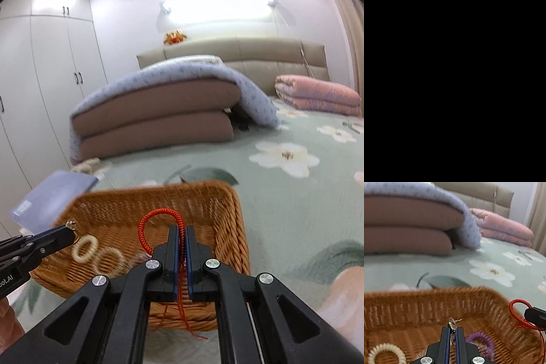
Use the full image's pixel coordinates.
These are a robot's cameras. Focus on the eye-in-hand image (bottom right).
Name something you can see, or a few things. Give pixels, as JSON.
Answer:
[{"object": "cream ring", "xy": [386, 358]}, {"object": "small gold earring", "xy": [453, 321]}, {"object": "red braided cord bracelet", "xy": [514, 310]}, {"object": "purple coil bracelet", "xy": [482, 341]}]

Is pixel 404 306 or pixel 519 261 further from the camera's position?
pixel 519 261

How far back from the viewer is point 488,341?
0.736 feet

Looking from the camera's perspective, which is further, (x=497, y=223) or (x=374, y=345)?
(x=497, y=223)

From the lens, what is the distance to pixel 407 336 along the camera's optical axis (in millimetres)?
215

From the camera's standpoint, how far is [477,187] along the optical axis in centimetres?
154.8

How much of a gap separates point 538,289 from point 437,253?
430 mm

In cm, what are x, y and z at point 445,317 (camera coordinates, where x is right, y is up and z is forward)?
(-1.9, -8.2, 26.6)

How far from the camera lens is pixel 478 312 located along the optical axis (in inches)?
11.76

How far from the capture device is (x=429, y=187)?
0.485 meters

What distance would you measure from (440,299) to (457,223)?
425mm

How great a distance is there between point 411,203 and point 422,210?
5.1cm

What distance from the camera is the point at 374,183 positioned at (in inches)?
15.25

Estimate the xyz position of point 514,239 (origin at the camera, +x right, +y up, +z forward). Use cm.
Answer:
(55.9, 32.6, 132.6)

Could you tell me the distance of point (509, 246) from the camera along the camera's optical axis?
3.877 feet

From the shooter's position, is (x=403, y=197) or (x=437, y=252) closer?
(x=403, y=197)

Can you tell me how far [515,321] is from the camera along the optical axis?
0.794ft

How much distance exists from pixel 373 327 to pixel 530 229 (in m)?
2.389
